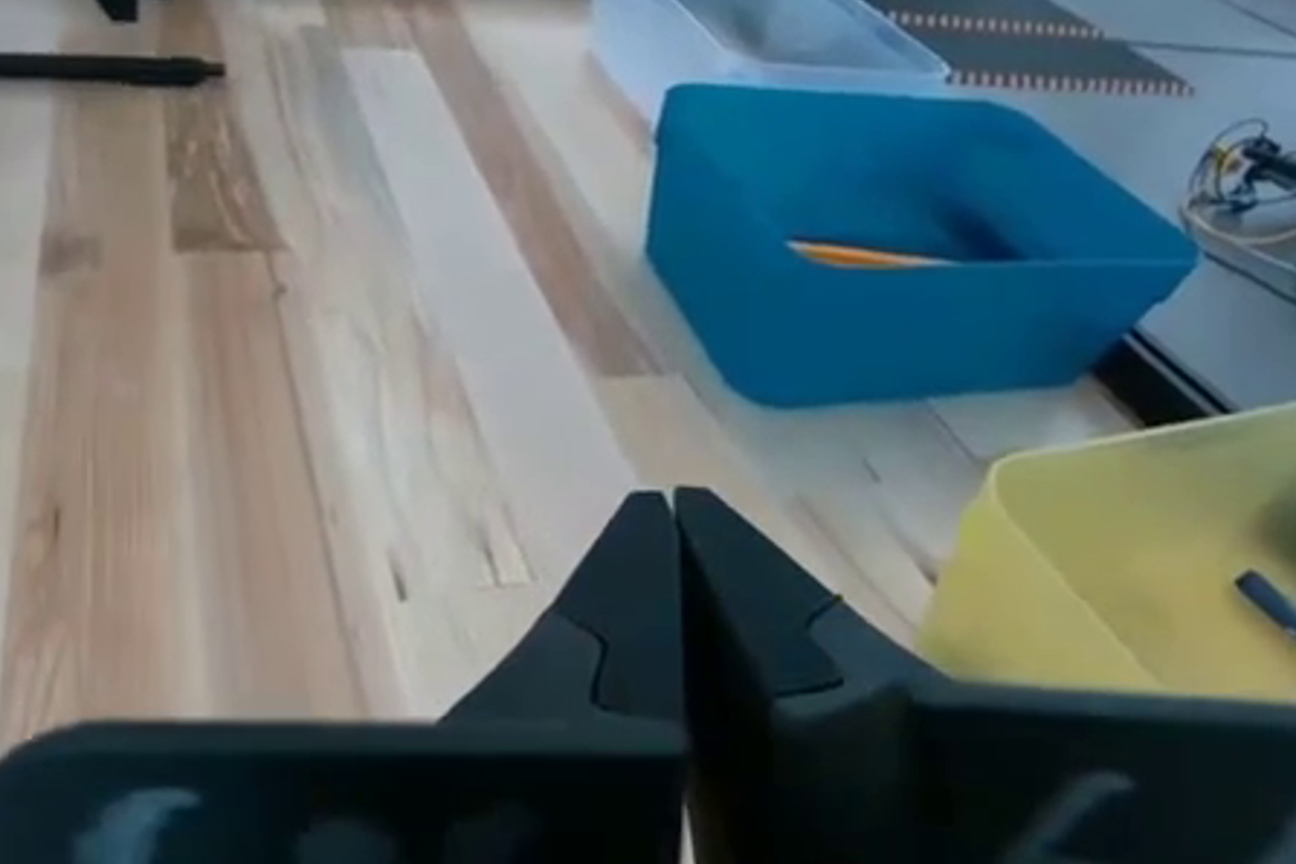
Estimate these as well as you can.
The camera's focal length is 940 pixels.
Looking at the yellow bin near 1111,526 and the blue bin near 906,175, what sits nearer the lens is the yellow bin.
The blue bin near 906,175 measures 7.8 inches across.
